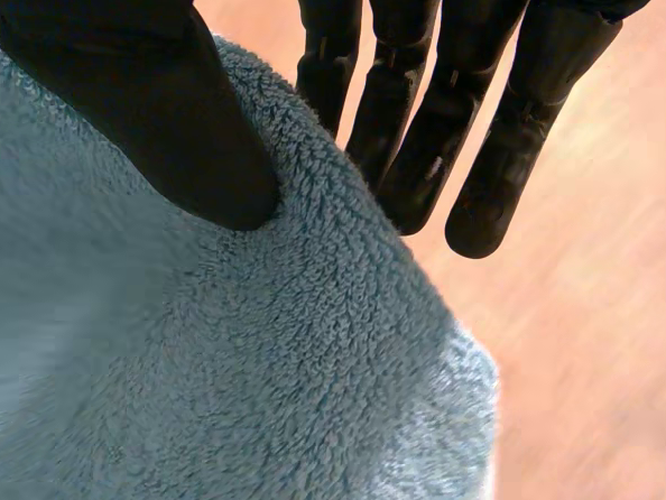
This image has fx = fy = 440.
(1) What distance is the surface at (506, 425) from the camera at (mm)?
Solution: I'd estimate 515 millimetres.
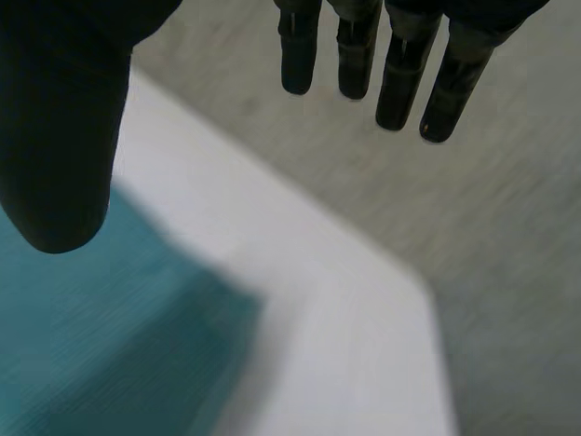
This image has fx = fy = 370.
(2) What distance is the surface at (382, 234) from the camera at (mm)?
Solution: I'd estimate 655 millimetres.
